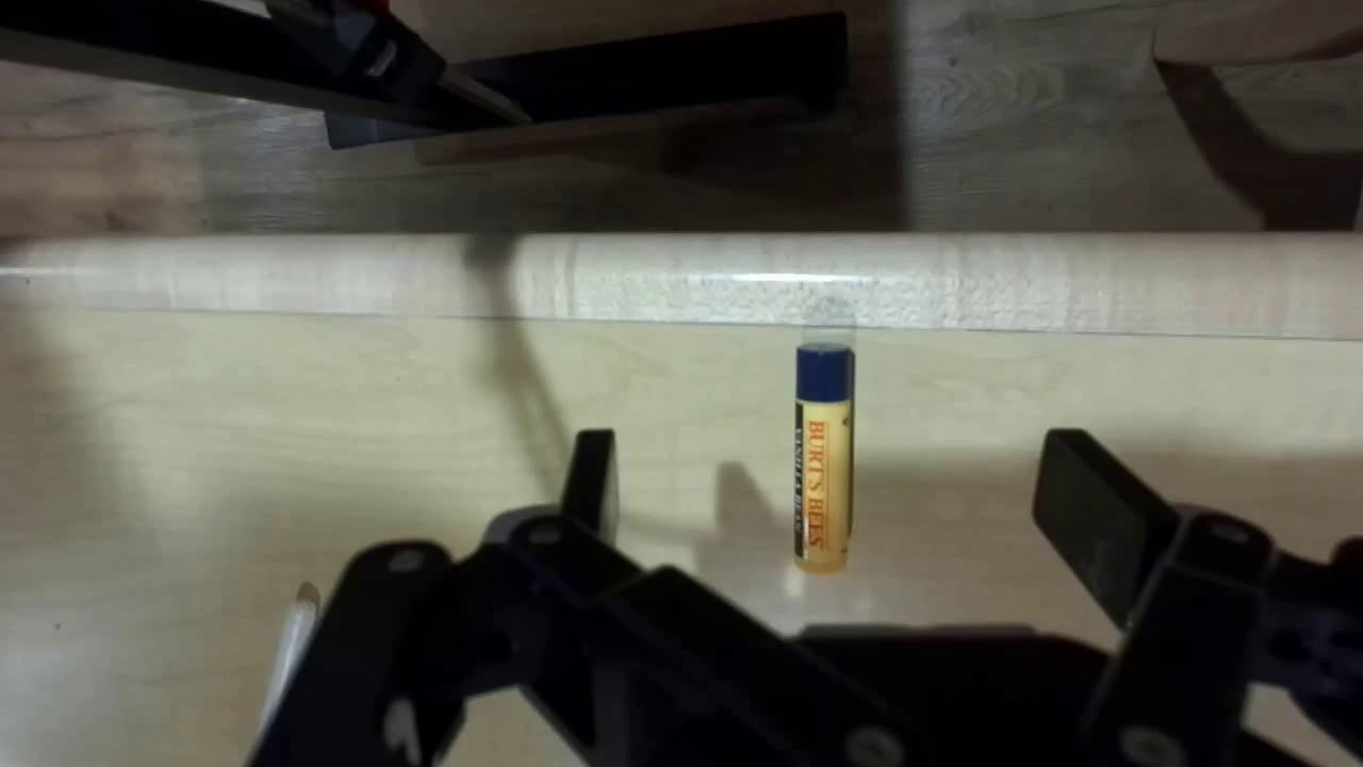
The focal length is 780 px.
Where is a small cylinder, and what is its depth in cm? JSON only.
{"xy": [825, 360], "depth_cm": 22.9}
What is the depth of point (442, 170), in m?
1.08
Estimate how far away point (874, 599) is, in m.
0.25
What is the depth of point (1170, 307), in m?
0.21
